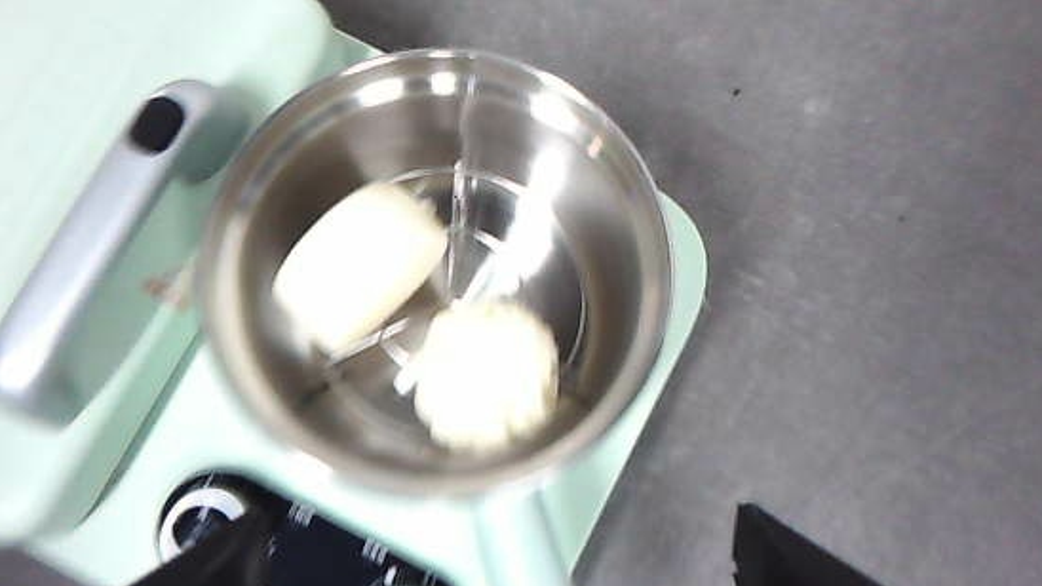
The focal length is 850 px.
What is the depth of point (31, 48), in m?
0.343
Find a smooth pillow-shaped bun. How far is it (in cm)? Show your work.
Position in the image: (360, 267)
Opposite edges: (293, 330), (422, 201)
Size in the image = sqrt((422 - 293)^2 + (330 - 201)^2) = 182 px
Real size: about 6.4 cm
Depth = focal length * real size / size in the image = 850 * 6.4 / 182 = 29.9 cm
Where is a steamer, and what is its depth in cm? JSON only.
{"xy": [440, 267], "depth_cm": 31.4}
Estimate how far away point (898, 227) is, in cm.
42.8
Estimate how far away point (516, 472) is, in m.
0.268
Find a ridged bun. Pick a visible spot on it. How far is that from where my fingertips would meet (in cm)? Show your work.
Where the fingertips would meet: pixel (507, 536), depth: about 12.3 cm
Ridged bun: pixel (485, 375), depth: about 29.5 cm
Forward = object depth - fingertip depth = 29.5 - 12.3 = 17.2 cm
Right of the fingertips: about -0.6 cm
Down from the fingertips: about -1.4 cm
Distance = sqrt(forward^2 + right^2 + down^2) = sqrt(17.2^2 + (-0.6)^2 + (-1.4)^2) = 17.3 cm
